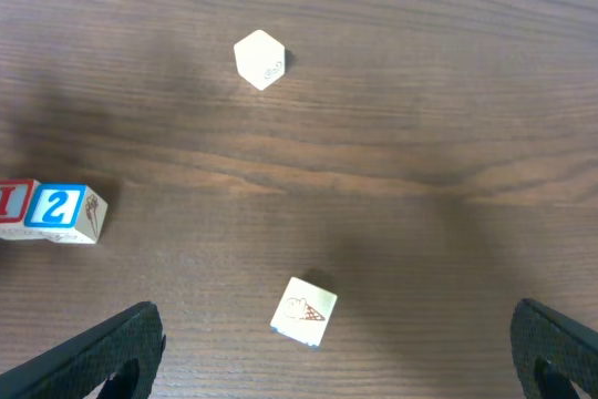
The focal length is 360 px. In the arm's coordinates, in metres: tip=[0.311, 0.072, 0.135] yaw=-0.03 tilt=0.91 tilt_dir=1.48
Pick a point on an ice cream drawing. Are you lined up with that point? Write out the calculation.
Ice cream drawing: pixel (298, 310)
Going straight down, the gripper lands at: (312, 361)
Offset right in the image ≈ -0.010 m
Offset up in the image ≈ 0.025 m
Image right, in the arm's axes = (cos(yaw), sin(yaw)) = (cos(-0.03), sin(-0.03)) = (1.000, -0.030)
Image up, in the arm's axes = (-sin(yaw), cos(yaw)) = (0.030, 1.000)
Move = offset right * image right + offset up * image up = -0.010 * (1.000, -0.030) + 0.025 * (0.030, 1.000) = (-0.009, 0.025) m
Goal = tip + move = (0.311, 0.072) + (-0.009, 0.025) = (0.302, 0.097) m
Length of the move = sqrt((-0.009)^2 + 0.025^2) = 0.027 m
Lined up (within 0.02 m)? 0.027 >= 0.02, so no
